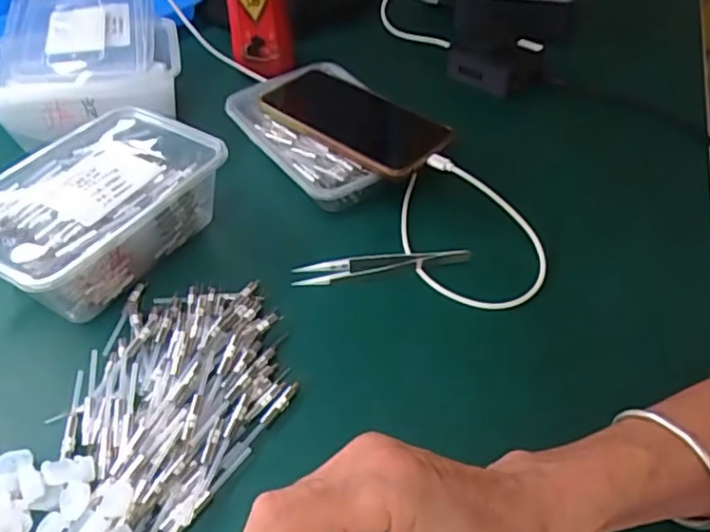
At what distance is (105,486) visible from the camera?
33.5cm

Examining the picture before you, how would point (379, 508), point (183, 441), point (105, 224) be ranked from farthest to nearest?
point (105, 224)
point (183, 441)
point (379, 508)

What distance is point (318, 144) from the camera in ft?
1.684

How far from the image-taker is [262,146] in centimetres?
52.0

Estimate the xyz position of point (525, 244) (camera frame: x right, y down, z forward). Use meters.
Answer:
(0.125, -0.016, 0.452)

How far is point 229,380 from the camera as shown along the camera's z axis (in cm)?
37.8

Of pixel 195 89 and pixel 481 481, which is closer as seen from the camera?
pixel 481 481

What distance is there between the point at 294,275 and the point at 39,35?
0.362m

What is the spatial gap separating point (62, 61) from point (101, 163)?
0.172 m

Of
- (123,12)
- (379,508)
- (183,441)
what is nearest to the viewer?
(379,508)

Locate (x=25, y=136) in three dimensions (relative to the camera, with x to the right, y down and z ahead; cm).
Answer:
(-29.2, -11.5, 55.6)

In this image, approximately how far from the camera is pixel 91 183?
439mm

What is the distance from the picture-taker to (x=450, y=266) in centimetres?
44.4

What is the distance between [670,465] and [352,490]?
0.154 metres

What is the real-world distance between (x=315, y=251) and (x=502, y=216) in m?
0.148

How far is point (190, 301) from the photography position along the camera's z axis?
426 millimetres

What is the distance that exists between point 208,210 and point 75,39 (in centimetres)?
23.1

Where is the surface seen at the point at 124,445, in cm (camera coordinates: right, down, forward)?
(-12.8, 10.0, 34.9)

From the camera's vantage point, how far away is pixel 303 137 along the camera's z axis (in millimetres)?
519

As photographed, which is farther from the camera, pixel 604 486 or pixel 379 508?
pixel 604 486

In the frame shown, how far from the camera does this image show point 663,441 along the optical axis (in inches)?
10.99

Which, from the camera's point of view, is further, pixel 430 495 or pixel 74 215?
pixel 74 215

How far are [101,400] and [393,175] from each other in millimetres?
253
